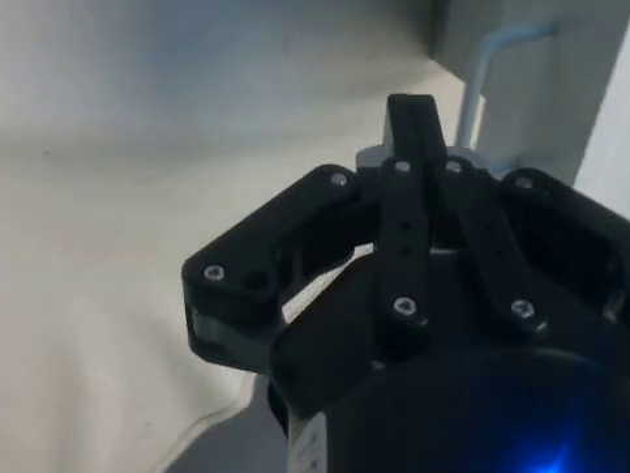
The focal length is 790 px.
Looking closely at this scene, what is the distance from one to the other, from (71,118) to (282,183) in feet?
0.619

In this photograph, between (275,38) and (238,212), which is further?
(238,212)

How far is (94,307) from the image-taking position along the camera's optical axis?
0.564 m

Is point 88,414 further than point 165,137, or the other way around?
point 88,414

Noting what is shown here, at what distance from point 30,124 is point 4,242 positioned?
82 mm

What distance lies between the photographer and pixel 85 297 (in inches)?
21.75

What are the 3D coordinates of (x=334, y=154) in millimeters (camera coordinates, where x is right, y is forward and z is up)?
(15, 620, 64)

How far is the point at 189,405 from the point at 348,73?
32.9 centimetres

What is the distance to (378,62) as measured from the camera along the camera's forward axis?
0.586 meters

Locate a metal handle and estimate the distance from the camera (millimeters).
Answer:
(474, 92), 293 millimeters

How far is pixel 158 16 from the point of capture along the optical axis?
0.451 metres

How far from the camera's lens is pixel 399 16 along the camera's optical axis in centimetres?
57.1

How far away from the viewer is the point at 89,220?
51.1 cm

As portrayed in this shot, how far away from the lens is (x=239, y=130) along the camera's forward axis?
1.780 feet

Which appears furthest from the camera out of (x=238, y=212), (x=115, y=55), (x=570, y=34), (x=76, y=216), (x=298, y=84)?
(x=238, y=212)

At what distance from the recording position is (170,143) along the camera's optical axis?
0.512 meters

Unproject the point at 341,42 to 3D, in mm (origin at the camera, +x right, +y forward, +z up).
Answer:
(18, 551, 134)

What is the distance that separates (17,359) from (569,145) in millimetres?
412
